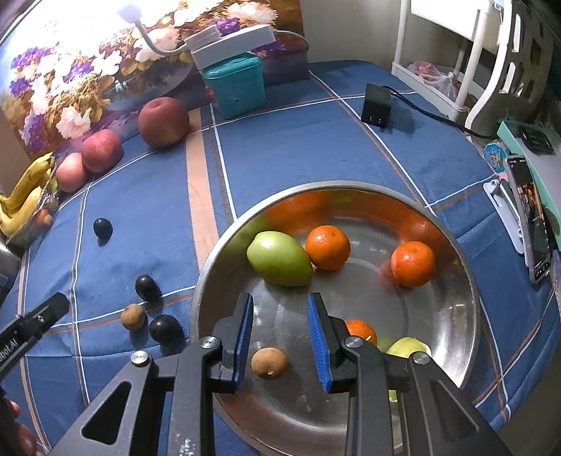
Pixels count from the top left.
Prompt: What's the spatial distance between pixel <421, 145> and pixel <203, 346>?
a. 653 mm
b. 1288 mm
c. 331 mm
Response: c

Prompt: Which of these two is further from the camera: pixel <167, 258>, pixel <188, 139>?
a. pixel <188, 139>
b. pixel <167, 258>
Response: a

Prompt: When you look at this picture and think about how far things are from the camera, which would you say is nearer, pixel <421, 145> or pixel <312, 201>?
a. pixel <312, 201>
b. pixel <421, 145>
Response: a

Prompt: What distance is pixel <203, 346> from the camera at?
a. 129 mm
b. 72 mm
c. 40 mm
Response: b

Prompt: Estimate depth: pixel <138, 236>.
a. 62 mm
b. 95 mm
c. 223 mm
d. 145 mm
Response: c

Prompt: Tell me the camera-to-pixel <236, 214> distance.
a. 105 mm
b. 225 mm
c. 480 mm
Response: b

